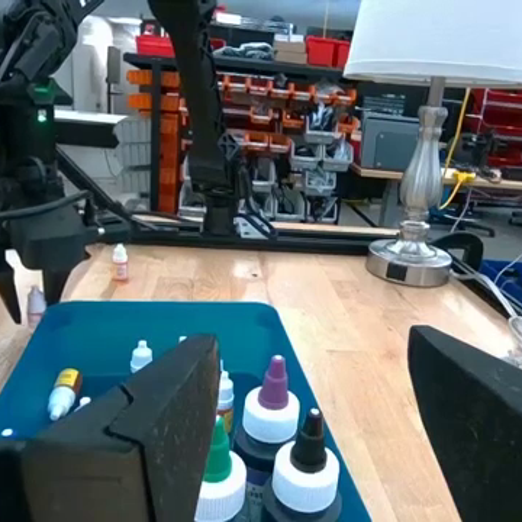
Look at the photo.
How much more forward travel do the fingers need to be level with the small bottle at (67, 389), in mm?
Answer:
202mm
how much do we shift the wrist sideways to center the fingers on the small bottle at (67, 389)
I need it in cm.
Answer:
16.3cm to the left
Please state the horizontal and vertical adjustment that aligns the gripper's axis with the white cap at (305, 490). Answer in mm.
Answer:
4mm to the right / 96mm down
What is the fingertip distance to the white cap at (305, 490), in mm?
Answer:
108mm
